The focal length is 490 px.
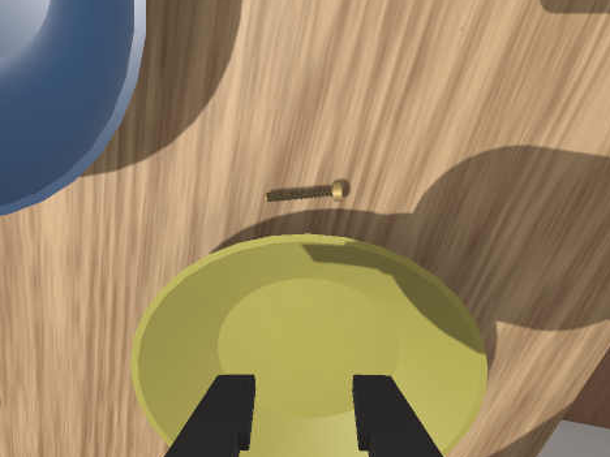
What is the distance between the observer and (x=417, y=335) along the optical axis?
0.211m

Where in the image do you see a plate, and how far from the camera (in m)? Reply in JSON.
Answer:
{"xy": [309, 353], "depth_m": 0.224}

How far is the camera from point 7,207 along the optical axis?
0.149 meters

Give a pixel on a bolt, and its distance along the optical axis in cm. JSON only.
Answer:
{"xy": [308, 193], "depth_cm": 18.5}

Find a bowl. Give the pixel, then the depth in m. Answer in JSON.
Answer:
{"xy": [5, 48], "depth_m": 0.164}

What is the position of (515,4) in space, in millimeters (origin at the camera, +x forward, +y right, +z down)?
(156, 68, -72)

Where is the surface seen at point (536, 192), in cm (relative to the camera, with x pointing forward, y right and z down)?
(18.7, 8.8, -1.4)

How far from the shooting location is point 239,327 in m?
0.218

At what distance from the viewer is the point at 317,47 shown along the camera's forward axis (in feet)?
0.540

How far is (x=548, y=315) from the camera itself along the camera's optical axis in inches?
8.46

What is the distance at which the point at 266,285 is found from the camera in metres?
0.207

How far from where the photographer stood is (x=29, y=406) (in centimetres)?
25.2

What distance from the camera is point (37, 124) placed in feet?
0.536
